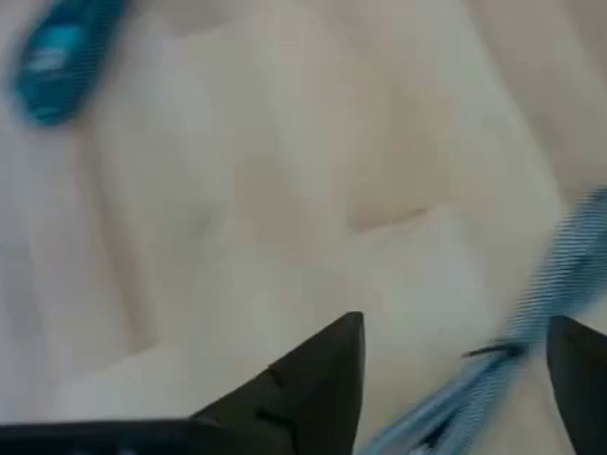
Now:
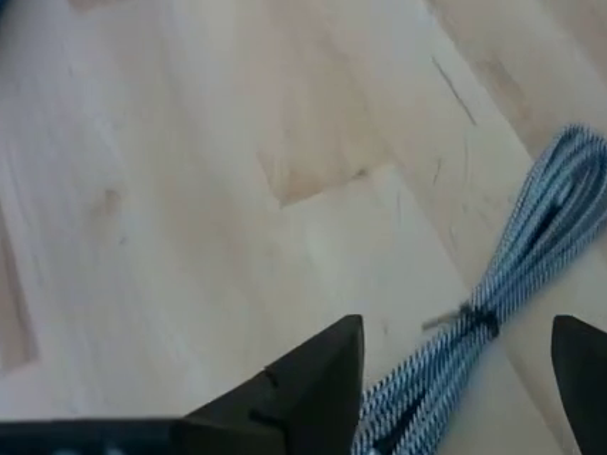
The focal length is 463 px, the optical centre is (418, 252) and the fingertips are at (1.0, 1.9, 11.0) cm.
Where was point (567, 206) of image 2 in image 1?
[592, 259]
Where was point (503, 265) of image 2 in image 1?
[531, 305]
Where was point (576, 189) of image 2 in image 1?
[602, 245]
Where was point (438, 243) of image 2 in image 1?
[479, 282]
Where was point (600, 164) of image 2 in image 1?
out of view
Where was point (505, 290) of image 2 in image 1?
[532, 328]
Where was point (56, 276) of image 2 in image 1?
[166, 279]
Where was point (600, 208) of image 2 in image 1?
out of view
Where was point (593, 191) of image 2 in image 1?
out of view
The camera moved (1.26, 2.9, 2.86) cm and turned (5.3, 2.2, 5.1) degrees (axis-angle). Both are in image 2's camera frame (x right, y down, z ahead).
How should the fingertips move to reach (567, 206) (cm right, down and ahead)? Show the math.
Match in image 1: (592, 259)
Lens distortion: small
Without the rotation = (592, 259) rotated by (-5.3, -2.2, -5.1) degrees = (575, 287)
Shift in y = 287 - 206 = 81 px
Pixels from centre = 287 - 252 = 35 px
Depth = (focal length * move down - pixels from centre * move ahead) / shift = (463 * 2.9 - 35 * 2.86) / 81 = (1342.7 - 100.1) / 81 = 1242.6 / 81 = 15.3 cm
Right of the camera = (x - centre x) * depth / focal length = (567 - 418) * 15.3 / 463 = 4.9 cm
Down from the camera = (y - centre y) * depth / focal length = (206 - 252) * 15.3 / 463 = -1.5 cm
Offset = (right, down, depth) - fingertips = (4.9, -1.5, 15.3) - (1.0, 1.9, 11.0) = (3.9, -3.4, 4.3) cm
Would the fingertips close on that exact spot? no
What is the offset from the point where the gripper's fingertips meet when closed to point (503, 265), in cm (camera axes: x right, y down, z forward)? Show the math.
Match in image 1: (531, 305)
Lens distortion: small
Without the rotation = (531, 305) rotated by (-5.3, -2.2, -5.1) degrees = (520, 339)
Shift in y = 339 - 265 = 74 px
Pixels from centre = 339 - 252 = 87 px
Depth = (focal length * move down - pixels from centre * move ahead) / shift = (463 * 2.9 - 87 * 2.86) / 74 = (1342.7 - 248.82) / 74 = 1093.88 / 74 = 14.8 cm
Right of the camera = (x - centre x) * depth / focal length = (503 - 418) * 14.8 / 463 = 2.7 cm
Down from the camera = (y - centre y) * depth / focal length = (265 - 252) * 14.8 / 463 = 0.4 cm
Offset = (right, down, depth) - fingertips = (2.7, 0.4, 14.8) - (1.0, 1.9, 11.0) = (1.7, -1.5, 3.8) cm
Would the fingertips close on that exact spot? no
